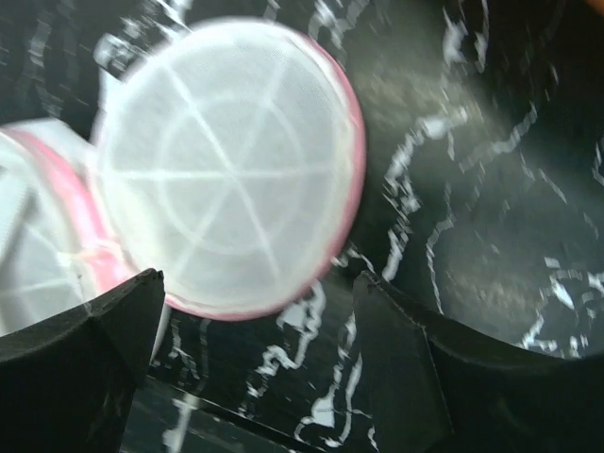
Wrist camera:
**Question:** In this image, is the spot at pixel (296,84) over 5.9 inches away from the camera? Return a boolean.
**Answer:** True

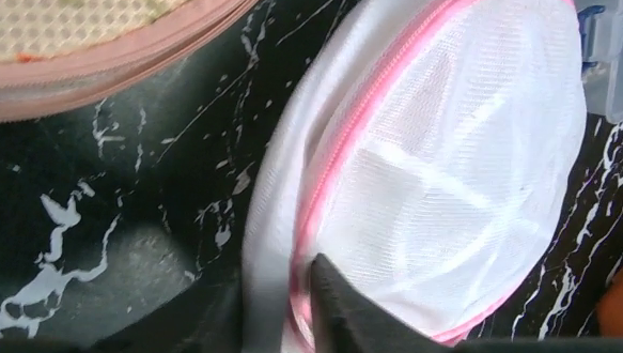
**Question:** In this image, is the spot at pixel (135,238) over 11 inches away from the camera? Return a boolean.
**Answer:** False

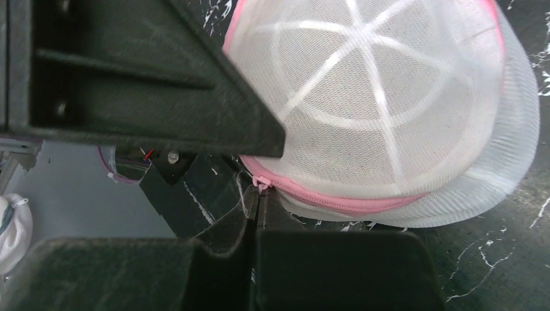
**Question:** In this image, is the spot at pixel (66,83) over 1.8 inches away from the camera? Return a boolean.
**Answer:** True

